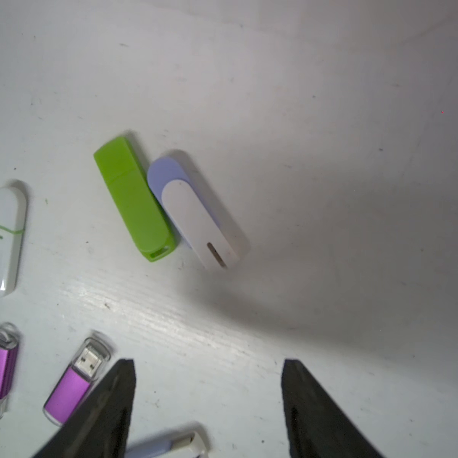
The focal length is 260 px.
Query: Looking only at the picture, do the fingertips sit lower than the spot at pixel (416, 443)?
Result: No.
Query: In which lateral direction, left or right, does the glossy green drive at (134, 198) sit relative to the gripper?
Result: Left, that's it.
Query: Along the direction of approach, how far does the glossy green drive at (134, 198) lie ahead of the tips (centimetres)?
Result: Looks like 5.2 cm.
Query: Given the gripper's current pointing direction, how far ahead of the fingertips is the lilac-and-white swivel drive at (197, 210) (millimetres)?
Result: Roughly 50 mm.
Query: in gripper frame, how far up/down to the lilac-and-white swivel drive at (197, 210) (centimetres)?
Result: It's 4.0 cm up.
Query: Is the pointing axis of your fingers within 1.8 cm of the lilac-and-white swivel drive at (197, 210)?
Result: no
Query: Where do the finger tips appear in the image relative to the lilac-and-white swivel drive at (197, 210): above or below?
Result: In the image, the finger tips are below the lilac-and-white swivel drive at (197, 210).
